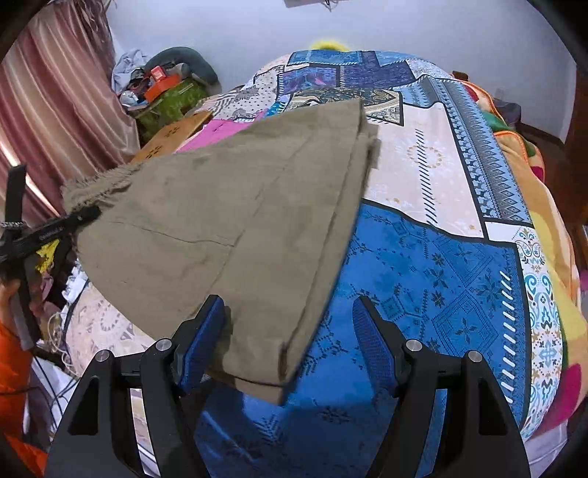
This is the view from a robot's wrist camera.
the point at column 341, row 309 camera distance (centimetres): 13
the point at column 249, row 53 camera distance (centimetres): 116
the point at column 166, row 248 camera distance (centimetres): 16
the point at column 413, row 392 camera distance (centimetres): 5
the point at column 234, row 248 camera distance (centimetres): 15
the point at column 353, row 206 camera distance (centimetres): 17
